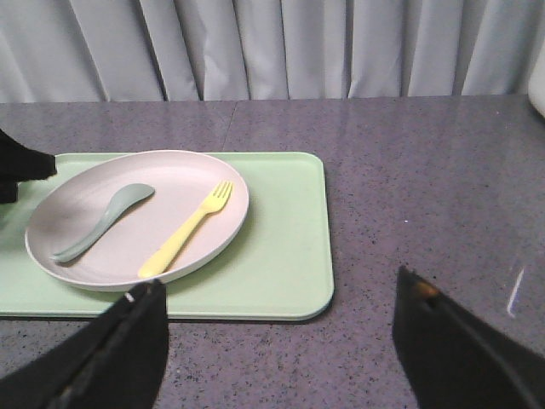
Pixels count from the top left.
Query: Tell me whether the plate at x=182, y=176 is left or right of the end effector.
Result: Left.
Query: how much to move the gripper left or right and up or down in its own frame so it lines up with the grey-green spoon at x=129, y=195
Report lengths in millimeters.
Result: 164 millimeters to the left / 97 millimeters down.
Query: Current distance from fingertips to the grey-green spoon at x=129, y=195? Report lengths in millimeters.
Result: 395 millimeters.
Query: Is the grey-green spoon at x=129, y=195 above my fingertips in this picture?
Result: Yes.
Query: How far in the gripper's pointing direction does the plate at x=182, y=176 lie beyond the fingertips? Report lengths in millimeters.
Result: 393 millimeters.
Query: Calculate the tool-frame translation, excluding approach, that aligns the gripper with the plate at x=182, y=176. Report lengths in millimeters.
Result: 113 millimeters to the left / 90 millimeters down.
